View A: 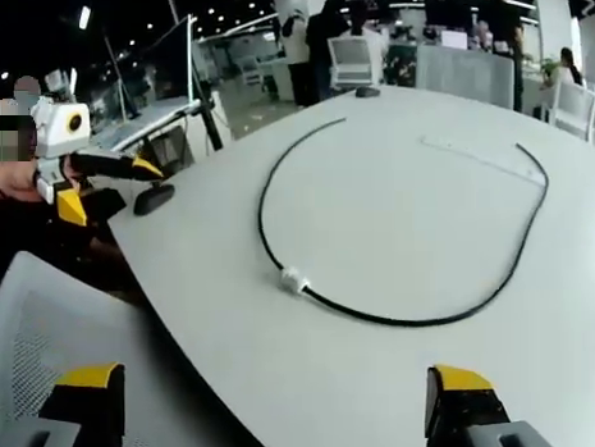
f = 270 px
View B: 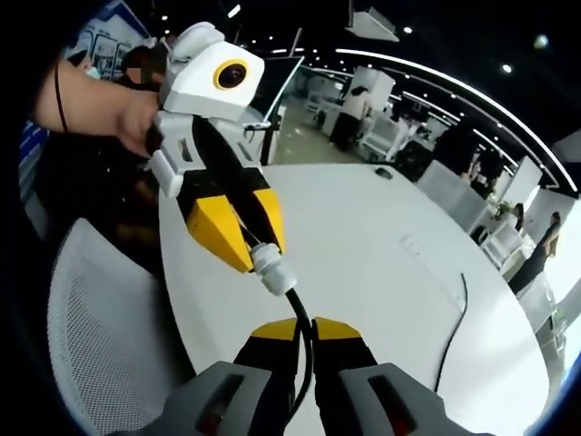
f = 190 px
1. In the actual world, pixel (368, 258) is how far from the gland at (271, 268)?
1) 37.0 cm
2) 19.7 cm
1
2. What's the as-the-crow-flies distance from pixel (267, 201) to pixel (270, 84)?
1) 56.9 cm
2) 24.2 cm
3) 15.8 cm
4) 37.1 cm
1
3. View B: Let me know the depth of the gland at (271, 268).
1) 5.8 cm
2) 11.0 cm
2
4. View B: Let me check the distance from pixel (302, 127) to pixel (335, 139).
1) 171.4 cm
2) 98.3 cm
2
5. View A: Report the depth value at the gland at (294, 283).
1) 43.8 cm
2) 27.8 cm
2
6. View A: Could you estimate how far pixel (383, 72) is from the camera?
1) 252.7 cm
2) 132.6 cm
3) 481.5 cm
1
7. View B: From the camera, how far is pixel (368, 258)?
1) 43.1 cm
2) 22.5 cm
1
